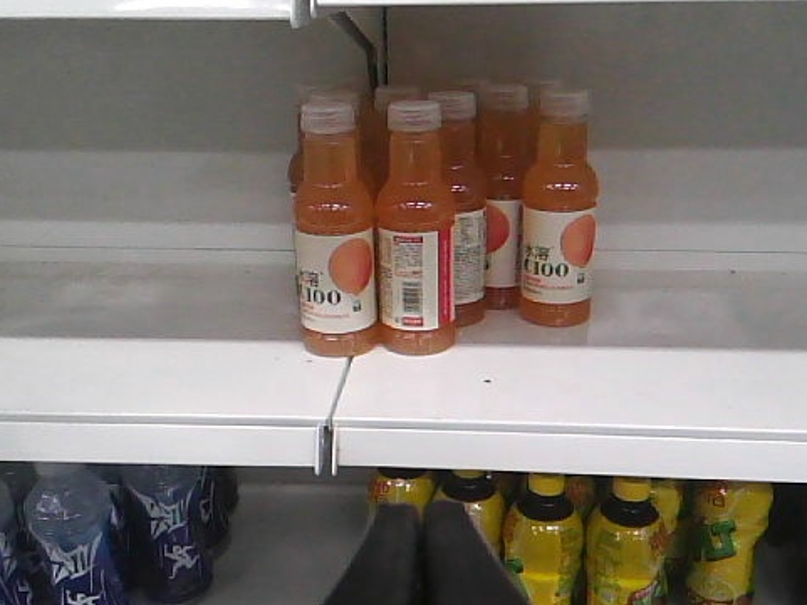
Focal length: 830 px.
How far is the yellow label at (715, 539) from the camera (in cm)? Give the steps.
True span ≈ 5.4 cm
Opposite edges: (692, 538), (755, 543)
Apparent span = sqrt((755 - 692)^2 + (543 - 538)^2) = 63 px
Depth = focal length * true span / apparent span = 830 * 5.4 / 63 = 71.1 cm
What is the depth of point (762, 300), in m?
0.773
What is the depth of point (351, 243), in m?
0.638
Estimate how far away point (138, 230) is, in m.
0.884
